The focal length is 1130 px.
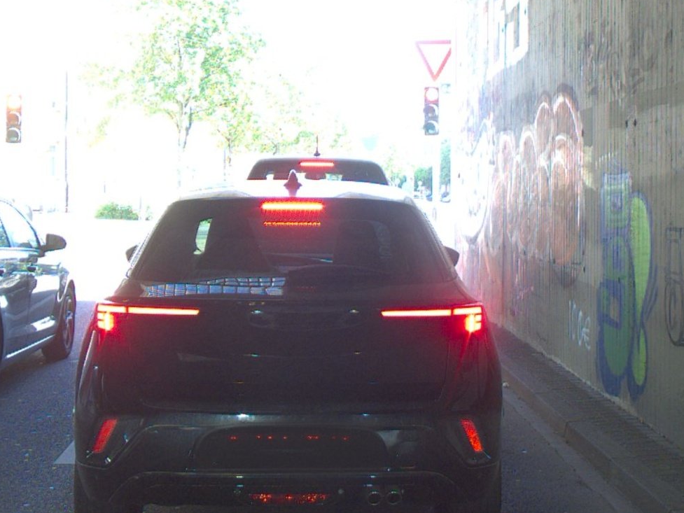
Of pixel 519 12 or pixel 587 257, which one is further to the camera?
pixel 519 12

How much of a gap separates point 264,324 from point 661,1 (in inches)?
152

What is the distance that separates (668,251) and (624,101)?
1244 millimetres

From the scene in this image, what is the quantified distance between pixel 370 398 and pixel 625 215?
3.94 meters

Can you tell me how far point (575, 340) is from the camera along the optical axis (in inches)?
358

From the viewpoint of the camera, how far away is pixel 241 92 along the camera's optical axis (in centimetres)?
5794

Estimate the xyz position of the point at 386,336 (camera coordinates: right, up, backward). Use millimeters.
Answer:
(171, -286, -4302)

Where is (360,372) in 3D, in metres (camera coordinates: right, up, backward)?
(0.07, -0.42, -4.30)

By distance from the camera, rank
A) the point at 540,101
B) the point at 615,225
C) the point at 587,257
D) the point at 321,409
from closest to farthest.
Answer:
the point at 321,409, the point at 615,225, the point at 587,257, the point at 540,101

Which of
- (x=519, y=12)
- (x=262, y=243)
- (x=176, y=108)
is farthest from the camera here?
(x=176, y=108)

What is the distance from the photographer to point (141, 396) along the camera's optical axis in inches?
172

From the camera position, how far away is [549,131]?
32.6 ft

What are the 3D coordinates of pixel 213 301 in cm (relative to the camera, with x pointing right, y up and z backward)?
(-51, -17, -447)

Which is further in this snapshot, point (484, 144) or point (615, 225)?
point (484, 144)

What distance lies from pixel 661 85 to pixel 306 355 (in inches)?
141

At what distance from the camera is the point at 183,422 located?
4.39 metres

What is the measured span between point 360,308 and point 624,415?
143 inches

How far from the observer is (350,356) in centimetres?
439

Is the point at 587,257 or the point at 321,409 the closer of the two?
the point at 321,409

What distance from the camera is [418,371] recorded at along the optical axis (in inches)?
171

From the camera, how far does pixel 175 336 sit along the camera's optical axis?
4.29 metres

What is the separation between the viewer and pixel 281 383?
4.26 meters

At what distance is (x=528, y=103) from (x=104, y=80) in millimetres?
46645
